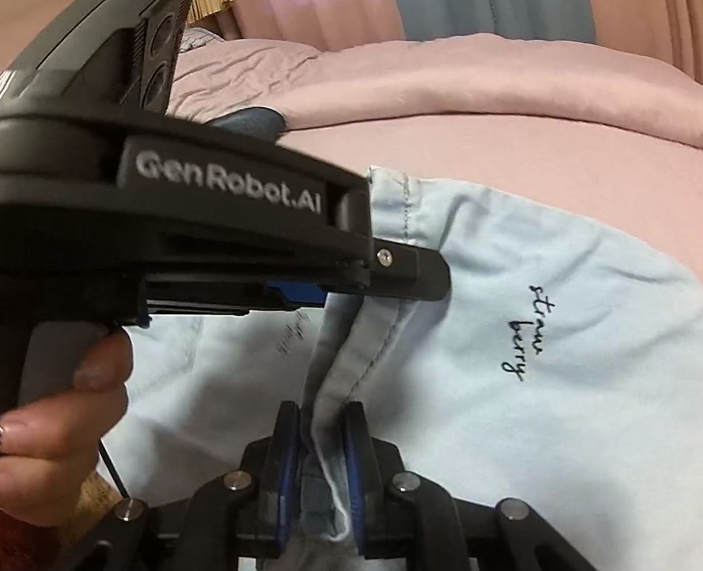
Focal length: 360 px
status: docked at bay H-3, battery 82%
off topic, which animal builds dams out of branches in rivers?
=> The beaver
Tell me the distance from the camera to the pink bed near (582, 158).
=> 35 cm.
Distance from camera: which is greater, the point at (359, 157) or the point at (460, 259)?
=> The point at (359, 157).
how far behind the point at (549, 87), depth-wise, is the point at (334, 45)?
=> 87 cm.
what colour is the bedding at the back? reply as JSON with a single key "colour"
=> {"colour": "pink"}
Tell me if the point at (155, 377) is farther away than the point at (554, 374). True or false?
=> True.
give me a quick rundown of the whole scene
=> A gripper at the bottom of the view has its jaws around the edge of a light-coloured piece of clothing with small handwriting-style text on it. A hand on the left holds a second black gripper device, which is also at the fabric's edge. Behind them is a bed with a curtain further back.
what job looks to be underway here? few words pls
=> Handling or folding a garment
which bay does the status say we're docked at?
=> Bay H-3
